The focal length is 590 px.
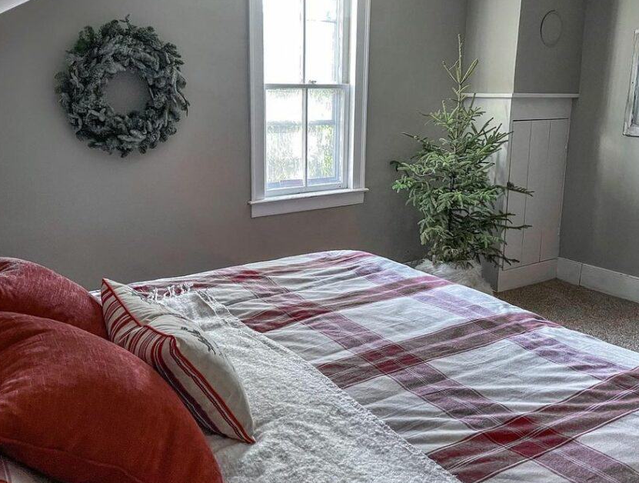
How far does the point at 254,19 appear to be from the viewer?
332 cm

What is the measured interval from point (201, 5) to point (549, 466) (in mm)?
2836

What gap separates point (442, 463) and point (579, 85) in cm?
392

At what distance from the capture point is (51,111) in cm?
288

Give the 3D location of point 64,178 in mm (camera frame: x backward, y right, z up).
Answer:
(-2977, -1294, 322)

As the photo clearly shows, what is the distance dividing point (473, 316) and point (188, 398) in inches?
41.3

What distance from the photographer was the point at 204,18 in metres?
3.19

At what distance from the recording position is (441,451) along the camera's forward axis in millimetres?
1244

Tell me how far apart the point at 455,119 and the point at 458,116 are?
0.03 meters

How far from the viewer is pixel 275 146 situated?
3.66 metres

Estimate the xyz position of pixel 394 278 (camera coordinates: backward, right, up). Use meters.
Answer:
(-2.32, 0.29, -0.14)

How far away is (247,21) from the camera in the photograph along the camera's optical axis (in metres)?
3.31

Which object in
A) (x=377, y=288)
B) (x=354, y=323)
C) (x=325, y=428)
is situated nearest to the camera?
(x=325, y=428)

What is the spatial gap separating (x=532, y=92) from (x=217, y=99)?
2.21 m

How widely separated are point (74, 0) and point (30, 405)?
8.24ft

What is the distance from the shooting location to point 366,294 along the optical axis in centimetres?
215

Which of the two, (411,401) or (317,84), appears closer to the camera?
(411,401)

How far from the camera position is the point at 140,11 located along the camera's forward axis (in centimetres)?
300

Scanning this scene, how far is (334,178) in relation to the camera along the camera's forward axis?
3993mm

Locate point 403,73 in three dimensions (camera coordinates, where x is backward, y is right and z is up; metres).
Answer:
(-4.05, 0.58, 1.16)

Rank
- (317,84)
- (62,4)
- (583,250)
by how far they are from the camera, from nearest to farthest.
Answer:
(62,4) → (317,84) → (583,250)

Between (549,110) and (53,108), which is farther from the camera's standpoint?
(549,110)

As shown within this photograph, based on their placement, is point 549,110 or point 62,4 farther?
point 549,110
